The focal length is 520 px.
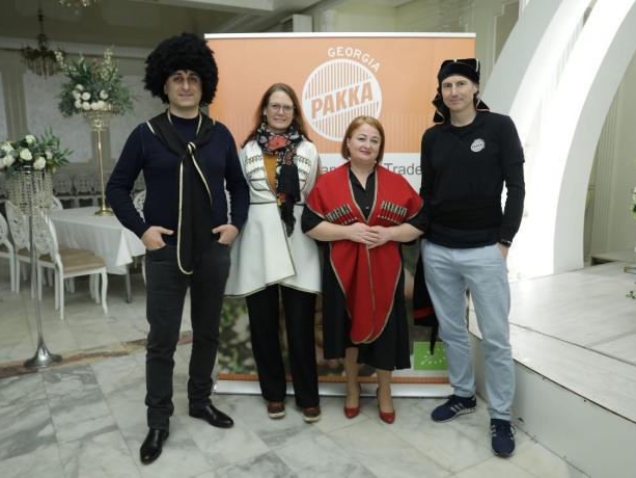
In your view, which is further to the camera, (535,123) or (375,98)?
(535,123)

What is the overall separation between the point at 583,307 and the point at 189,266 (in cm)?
254

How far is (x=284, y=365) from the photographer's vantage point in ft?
8.91

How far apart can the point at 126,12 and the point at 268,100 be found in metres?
7.82

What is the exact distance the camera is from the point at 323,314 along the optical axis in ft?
7.71

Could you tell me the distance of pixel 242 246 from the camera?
234cm

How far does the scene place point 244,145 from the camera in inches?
92.0

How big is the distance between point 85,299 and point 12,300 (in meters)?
0.65

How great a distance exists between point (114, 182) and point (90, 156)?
9980 millimetres

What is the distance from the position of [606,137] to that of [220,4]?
4.96 meters

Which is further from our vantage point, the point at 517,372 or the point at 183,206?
the point at 517,372

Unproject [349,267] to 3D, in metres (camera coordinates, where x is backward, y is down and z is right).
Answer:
(-2.26, 0.12, 0.14)

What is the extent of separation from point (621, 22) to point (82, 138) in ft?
33.4

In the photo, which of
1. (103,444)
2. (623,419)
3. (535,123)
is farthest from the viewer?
(535,123)

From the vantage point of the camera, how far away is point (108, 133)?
11.1 metres

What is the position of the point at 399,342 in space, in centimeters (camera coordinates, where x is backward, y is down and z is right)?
(-234, 47, 37)

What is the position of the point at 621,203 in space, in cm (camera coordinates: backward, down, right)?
(-516, -35, 301)

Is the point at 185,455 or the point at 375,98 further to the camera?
the point at 375,98

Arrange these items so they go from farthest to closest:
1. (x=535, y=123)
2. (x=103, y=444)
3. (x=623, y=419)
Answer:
(x=535, y=123), (x=103, y=444), (x=623, y=419)

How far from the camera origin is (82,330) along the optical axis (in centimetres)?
385

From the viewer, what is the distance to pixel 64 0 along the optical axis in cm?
533

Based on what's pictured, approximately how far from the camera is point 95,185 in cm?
1019

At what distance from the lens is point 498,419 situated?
7.32ft
